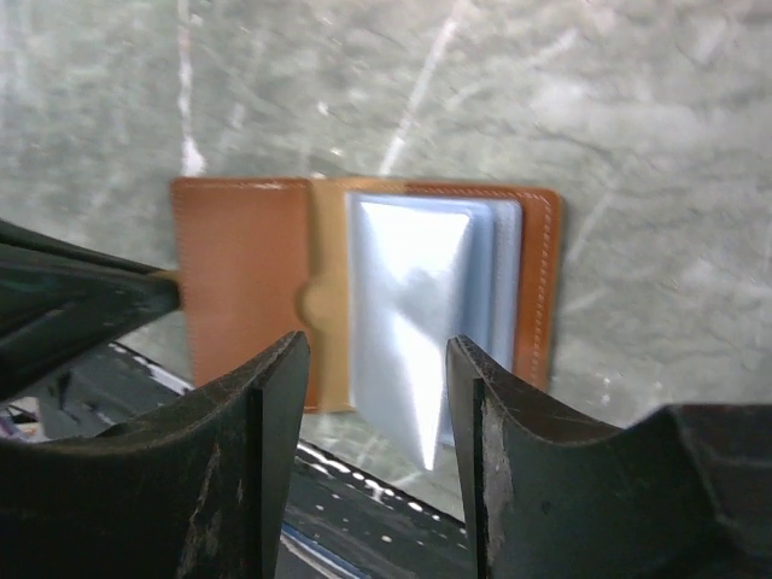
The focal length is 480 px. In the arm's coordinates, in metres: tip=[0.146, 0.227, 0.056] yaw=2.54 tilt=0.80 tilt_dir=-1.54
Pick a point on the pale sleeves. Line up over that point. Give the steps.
Pale sleeves: at (410, 296)
Spot straight below the gripper: (423, 317)
Gap right in the picture ≈ -0.006 m
Gap up in the picture ≈ 0.007 m
Picture right, in the arm's axes = (cos(yaw), sin(yaw)) = (cos(2.54), sin(2.54)) = (-0.824, 0.566)
Picture up, in the arm's axes = (-sin(yaw), cos(yaw)) = (-0.566, -0.824)
Move = gap right × picture right + gap up × picture up = -0.006 × (-0.824, 0.566) + 0.007 × (-0.566, -0.824) = (0.001, -0.009) m
Goal = tip + move = (0.146, 0.227) + (0.001, -0.009) = (0.147, 0.218) m
Distance to move = √(0.001² + (-0.009)²) = 0.009 m
Lined up to begin with (within 0.02 m)? 0.009 < 0.02, so yes
